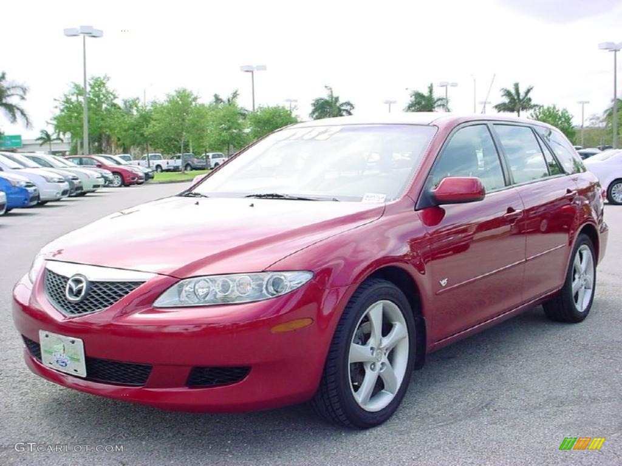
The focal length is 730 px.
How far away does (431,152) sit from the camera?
4.16 metres

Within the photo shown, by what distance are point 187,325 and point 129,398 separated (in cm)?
46

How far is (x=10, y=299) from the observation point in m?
6.36

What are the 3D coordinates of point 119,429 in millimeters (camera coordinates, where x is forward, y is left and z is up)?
(3408, 897, -923)

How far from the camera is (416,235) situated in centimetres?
371

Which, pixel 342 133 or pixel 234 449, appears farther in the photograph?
pixel 342 133

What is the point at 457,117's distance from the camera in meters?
4.61

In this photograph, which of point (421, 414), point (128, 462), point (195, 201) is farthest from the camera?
point (195, 201)

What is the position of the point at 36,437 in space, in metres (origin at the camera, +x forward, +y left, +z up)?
(3.32, 1.26, -0.93)

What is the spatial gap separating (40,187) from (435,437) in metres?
16.9

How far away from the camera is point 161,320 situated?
116 inches

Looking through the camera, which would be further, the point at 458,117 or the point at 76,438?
the point at 458,117

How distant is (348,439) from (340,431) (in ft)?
0.31

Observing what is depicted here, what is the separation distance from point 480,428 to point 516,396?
0.55 m

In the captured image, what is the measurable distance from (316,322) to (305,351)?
0.43 feet

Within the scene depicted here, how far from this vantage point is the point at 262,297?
2.99 metres

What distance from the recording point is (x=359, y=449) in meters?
3.18

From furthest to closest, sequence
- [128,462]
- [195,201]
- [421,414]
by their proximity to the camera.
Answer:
[195,201] > [421,414] > [128,462]

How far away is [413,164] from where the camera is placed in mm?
4105

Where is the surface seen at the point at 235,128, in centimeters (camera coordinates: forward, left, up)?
(5884, 608, 849)

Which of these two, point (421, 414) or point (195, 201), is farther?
point (195, 201)

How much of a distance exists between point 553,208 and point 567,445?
7.31ft

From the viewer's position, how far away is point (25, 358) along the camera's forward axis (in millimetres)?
3588
